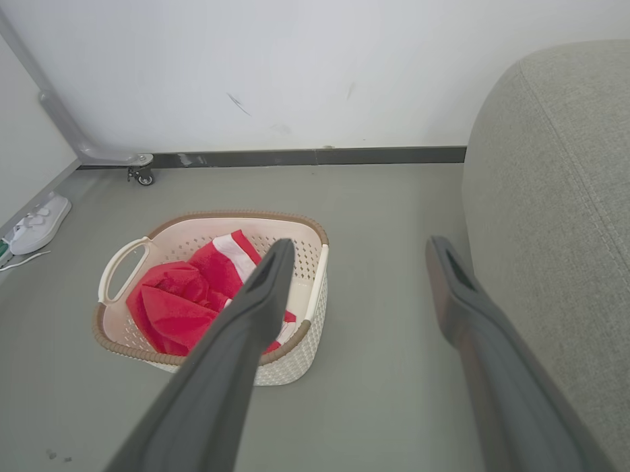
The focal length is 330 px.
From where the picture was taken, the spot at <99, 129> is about 87.9 cm away.
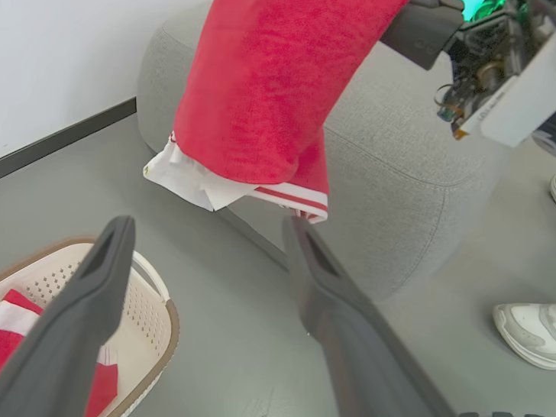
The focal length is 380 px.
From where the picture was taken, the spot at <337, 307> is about 7.7 cm away.
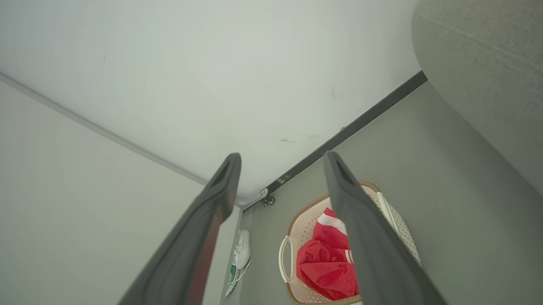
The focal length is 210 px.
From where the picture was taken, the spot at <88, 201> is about 67.8 cm away.
